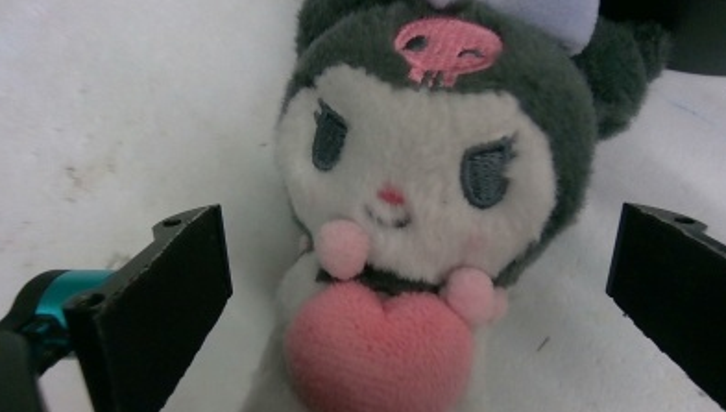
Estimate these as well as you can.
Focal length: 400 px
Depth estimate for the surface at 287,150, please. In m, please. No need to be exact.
0.08 meters

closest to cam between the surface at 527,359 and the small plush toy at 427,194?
The small plush toy at 427,194

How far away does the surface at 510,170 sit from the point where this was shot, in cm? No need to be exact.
6 centimeters

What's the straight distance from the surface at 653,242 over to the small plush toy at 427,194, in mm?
50 millimeters

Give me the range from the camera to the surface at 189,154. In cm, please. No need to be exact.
13 centimeters

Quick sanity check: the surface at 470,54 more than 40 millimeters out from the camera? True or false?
True

